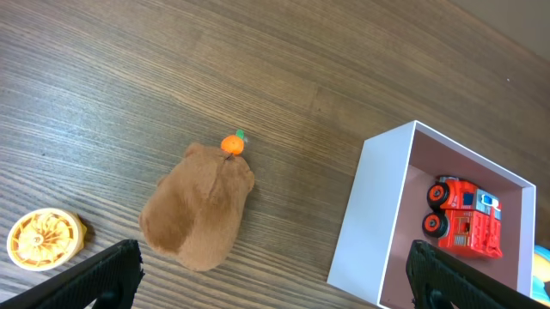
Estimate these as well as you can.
(1) Express the brown plush's location in a fingertip-centered frame whose axes match the camera (x right, y down, z forward). Units: mm.
Solution: (-65, 13, 123)
(2) Find x, y, z, in mm, such that the red toy truck is at the fingertip point plus (x, y, z) along the camera axes x right, y down, z forward.
Solution: (229, 49, 241)
